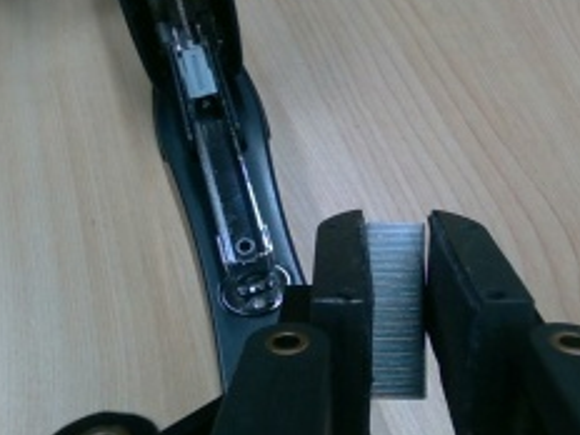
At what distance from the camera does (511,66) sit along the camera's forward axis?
295mm

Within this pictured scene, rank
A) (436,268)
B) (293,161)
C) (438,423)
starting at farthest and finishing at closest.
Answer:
(293,161), (438,423), (436,268)

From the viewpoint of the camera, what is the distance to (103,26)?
32.3 centimetres

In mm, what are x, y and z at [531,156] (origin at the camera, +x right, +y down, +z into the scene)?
(123, -31, 265)

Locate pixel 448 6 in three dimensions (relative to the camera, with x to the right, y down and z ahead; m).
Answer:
(0.096, -0.128, 0.321)

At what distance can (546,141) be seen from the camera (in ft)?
0.883

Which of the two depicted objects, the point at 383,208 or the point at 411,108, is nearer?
the point at 383,208

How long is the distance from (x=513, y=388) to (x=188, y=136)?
18.3 centimetres

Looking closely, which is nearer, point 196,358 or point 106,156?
point 196,358

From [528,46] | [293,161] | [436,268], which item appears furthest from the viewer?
[528,46]

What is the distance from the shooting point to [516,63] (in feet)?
0.972

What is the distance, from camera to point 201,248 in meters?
0.231

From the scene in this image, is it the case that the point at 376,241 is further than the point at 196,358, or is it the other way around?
the point at 196,358

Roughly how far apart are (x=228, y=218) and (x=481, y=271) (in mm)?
152

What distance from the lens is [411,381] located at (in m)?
0.096

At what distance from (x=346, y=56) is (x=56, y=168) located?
161 mm

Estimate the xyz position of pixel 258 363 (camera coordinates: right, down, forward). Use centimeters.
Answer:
(-0.4, 1.8, 6.7)

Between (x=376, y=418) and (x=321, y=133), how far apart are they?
0.141 meters

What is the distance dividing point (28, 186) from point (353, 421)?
0.237m

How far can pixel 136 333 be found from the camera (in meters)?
0.232

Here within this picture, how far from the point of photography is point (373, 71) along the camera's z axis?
298 mm

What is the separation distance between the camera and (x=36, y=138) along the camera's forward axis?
28.5 centimetres
